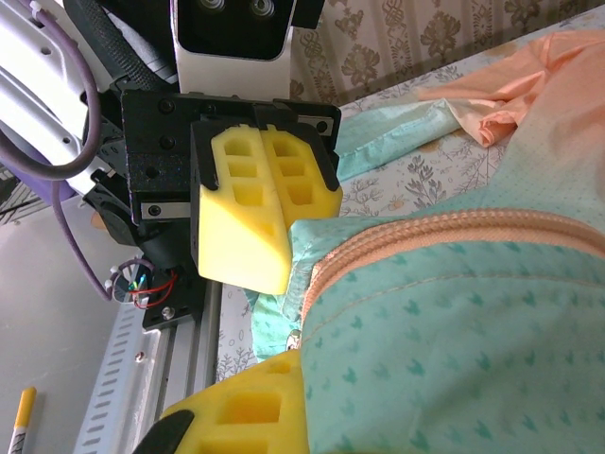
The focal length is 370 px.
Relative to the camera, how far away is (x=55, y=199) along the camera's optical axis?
0.35 m

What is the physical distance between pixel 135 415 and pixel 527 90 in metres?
0.52

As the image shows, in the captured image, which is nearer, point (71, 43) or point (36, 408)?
point (71, 43)

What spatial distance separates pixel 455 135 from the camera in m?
0.45

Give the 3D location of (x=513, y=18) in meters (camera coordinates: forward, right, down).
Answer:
(0.615, 0.351, -0.351)

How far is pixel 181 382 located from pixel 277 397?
31.4 centimetres

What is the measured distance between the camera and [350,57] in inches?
24.91

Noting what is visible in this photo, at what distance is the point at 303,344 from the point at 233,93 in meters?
0.13

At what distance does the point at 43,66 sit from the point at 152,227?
0.18 m

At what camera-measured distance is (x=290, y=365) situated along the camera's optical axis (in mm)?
80

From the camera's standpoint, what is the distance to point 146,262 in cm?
48.6

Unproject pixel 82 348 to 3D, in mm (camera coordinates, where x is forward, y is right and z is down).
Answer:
(418, -255, 139)

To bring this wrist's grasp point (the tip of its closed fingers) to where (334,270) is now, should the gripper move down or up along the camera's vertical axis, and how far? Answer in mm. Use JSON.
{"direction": "up", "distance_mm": 27}

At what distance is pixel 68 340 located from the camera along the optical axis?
436 millimetres

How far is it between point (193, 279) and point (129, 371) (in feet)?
0.36

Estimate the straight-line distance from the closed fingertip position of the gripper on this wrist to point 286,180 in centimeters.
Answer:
6.4

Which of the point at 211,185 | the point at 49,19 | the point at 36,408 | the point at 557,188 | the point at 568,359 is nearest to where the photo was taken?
the point at 568,359

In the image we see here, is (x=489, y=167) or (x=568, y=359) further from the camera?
(x=489, y=167)

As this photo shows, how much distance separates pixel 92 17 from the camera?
185 millimetres

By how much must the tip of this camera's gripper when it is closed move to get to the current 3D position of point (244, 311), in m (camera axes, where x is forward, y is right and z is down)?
(0.279, -0.063, 0.050)

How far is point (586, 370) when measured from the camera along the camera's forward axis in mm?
52

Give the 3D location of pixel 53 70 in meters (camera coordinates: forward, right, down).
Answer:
(0.245, -0.169, -0.105)

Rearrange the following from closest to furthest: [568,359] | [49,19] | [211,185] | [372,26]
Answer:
[568,359]
[211,185]
[49,19]
[372,26]

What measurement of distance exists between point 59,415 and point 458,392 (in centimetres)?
44.2

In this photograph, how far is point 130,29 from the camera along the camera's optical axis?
0.19 metres

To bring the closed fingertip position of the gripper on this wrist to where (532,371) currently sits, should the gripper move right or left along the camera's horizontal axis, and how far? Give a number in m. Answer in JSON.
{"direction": "right", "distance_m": 0.030}

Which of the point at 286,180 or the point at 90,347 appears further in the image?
the point at 90,347
